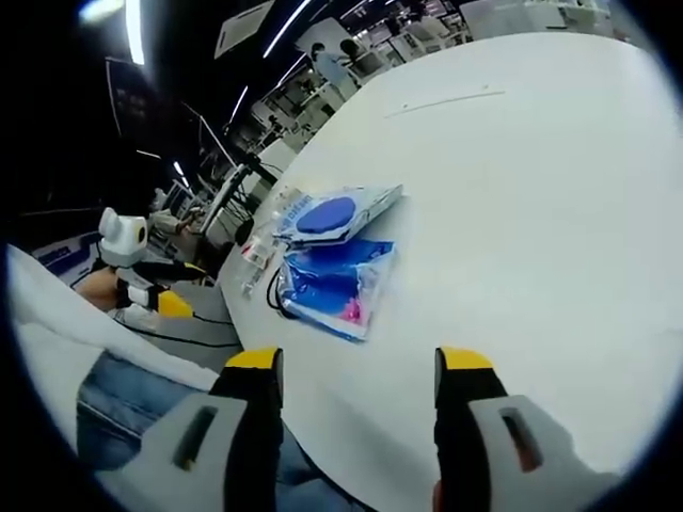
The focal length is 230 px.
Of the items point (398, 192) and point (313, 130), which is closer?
point (398, 192)

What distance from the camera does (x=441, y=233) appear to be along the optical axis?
20.4 cm

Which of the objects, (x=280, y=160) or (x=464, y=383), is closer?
(x=464, y=383)

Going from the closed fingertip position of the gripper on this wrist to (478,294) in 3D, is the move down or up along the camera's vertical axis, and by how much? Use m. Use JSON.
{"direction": "up", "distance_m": 0.020}

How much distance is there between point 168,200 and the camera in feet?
11.717

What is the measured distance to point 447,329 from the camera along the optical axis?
0.152 meters

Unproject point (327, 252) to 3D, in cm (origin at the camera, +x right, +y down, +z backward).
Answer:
(-3.2, 0.4, -27.3)

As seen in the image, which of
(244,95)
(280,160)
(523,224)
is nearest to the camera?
(523,224)

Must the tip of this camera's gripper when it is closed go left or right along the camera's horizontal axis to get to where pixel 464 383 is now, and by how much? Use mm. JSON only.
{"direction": "right", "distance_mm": 28}

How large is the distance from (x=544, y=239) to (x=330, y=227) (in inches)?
9.03

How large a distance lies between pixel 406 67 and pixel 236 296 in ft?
3.426

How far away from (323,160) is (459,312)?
0.509 m

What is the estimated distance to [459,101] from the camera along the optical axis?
1.007ft

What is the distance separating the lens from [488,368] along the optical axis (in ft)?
0.218

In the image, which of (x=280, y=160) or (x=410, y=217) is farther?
(x=280, y=160)

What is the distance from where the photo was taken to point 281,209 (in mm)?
449

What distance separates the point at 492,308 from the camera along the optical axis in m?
0.137

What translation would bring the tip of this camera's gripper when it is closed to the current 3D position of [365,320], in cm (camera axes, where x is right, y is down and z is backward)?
(0.0, 0.9, -6.8)

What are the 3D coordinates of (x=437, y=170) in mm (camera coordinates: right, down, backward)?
(104, -99, -254)

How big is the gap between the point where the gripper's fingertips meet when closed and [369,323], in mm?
75

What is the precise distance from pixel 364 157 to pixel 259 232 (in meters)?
0.250

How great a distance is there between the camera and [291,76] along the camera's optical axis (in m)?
3.942

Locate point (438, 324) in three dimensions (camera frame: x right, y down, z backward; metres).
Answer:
(0.066, 0.059, -0.159)

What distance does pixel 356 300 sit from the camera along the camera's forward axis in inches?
8.43

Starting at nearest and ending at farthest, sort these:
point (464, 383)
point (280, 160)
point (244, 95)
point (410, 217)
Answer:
point (464, 383)
point (410, 217)
point (280, 160)
point (244, 95)

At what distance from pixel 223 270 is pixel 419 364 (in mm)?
702

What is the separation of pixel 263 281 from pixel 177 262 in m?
0.169
